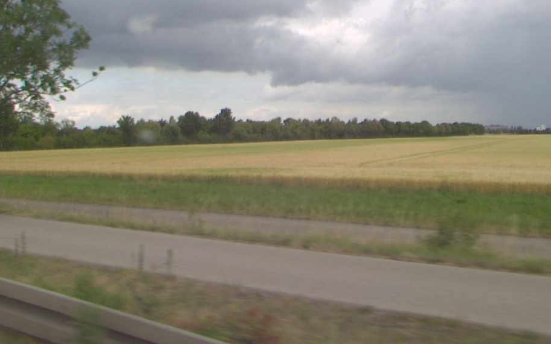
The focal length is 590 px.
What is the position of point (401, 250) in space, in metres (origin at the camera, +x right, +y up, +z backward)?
(1.86, -1.11, -8.73)

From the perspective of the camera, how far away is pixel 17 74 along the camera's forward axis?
13879mm

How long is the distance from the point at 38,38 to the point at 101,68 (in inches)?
86.2

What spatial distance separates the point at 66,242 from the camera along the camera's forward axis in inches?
379

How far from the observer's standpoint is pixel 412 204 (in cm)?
1800

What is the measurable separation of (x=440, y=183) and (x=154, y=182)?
504 inches

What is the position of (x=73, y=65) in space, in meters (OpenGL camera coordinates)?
(-5.42, 2.76, -15.92)

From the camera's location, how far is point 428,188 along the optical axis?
2094 centimetres

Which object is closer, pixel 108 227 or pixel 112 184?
pixel 108 227

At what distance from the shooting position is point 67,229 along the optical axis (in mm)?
11217

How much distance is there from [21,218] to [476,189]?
47.8ft

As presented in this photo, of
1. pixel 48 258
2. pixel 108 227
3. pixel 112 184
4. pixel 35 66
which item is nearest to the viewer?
pixel 48 258

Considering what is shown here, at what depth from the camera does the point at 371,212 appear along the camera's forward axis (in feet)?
53.8

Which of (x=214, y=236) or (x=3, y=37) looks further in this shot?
(x=3, y=37)

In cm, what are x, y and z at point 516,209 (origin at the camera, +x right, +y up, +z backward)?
(674, -101, -1648)

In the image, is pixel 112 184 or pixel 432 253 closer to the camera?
pixel 432 253

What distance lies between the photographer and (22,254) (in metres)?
8.49

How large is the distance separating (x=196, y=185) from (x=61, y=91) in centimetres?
1053

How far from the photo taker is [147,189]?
80.6 feet

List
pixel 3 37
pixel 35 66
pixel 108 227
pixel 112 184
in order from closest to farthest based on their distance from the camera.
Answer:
pixel 108 227 → pixel 3 37 → pixel 35 66 → pixel 112 184

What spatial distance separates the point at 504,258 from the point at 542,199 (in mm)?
10747

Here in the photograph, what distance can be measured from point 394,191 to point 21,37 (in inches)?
527

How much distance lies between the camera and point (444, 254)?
8465 mm
